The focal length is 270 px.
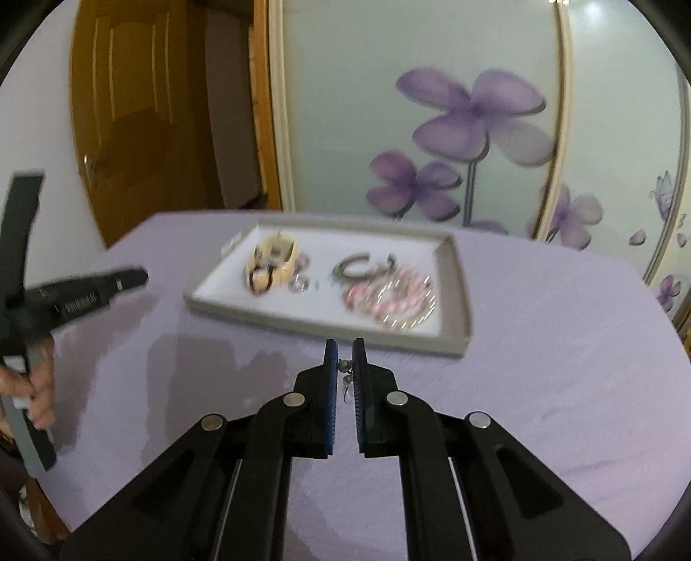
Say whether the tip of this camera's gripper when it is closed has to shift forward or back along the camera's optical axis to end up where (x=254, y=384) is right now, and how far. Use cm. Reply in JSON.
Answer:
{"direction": "forward", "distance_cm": 7.3}

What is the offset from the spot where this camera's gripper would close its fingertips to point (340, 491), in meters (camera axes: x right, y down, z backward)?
(-0.004, 0.102, -0.004)

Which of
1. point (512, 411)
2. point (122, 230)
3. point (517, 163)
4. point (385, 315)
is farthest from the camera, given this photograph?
point (122, 230)

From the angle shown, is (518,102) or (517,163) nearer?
(518,102)

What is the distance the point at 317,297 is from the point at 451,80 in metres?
0.65

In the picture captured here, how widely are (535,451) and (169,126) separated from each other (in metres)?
1.86

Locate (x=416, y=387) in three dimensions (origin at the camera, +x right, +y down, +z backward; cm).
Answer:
(5.8, 8.6, -19.7)

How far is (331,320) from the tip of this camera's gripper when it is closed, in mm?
131

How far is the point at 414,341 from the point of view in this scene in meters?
0.21

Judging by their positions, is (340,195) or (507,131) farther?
(340,195)

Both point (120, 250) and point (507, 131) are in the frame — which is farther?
point (507, 131)

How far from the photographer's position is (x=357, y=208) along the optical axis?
2.596 ft

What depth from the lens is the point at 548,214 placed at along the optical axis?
2.041 feet

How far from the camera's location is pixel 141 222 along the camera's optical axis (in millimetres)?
1107

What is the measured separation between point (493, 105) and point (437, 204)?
0.35m

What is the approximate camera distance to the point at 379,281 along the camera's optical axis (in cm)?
29.3

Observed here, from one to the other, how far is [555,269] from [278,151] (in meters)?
0.75

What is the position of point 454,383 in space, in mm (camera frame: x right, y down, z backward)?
(92, 86, -197)

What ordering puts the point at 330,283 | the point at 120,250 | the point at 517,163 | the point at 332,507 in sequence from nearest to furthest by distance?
the point at 332,507 → the point at 330,283 → the point at 120,250 → the point at 517,163

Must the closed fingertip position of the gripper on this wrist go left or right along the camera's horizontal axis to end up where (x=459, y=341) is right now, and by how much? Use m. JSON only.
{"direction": "right", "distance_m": 0.093}

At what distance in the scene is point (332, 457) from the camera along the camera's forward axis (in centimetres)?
15.4

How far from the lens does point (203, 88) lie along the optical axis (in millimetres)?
1286

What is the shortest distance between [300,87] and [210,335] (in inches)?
27.10

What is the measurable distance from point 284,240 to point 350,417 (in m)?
0.22

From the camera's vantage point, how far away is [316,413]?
0.07 m

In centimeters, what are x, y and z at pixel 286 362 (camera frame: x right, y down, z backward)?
(-5.1, 7.2, -22.1)

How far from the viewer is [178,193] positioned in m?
1.35
